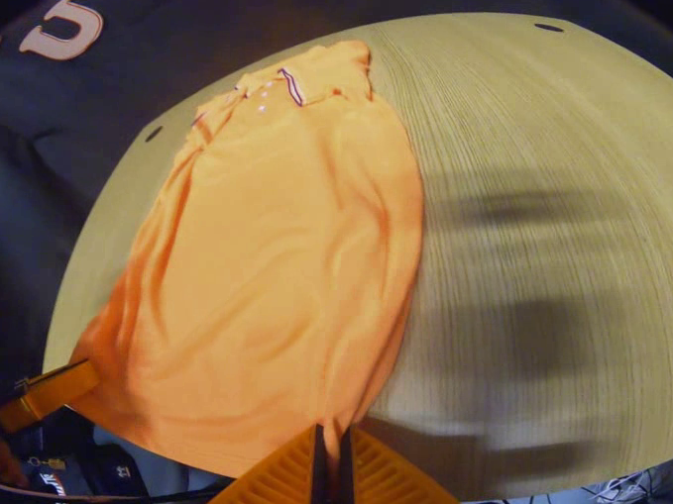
Query: Compare the depth of pixel (441, 88) and pixel (466, 298). Which is farther? Reply in plain English.
Result: It would be pixel (441, 88).
Query: Order pixel (324, 278) and pixel (559, 359) by distance to the camera: which is closest? Reply in plain English.
Result: Going with pixel (559, 359).
Query: Find the depth of pixel (136, 214). Reply in plain English.
Result: I'd estimate 360 mm.
Query: How far off is pixel (375, 436) from whoever took this picture? Reply in plain English.
Result: Maybe 127 mm.
Query: Tell me the distance from the camera to pixel (140, 446). Reply in plain English.
Result: Estimated at 161 mm.
